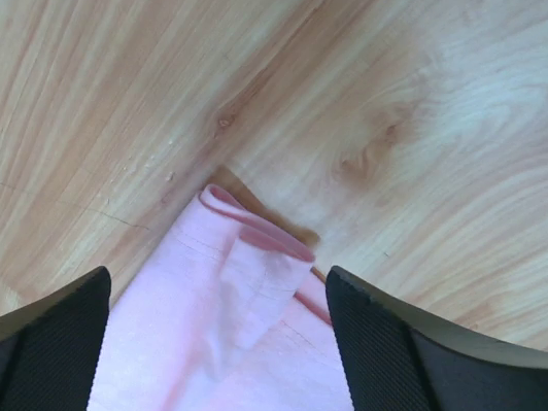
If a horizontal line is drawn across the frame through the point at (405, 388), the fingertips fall above it.
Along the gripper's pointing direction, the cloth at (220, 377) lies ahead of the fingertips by 0.8 centimeters.
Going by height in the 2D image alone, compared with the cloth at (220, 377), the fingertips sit higher.
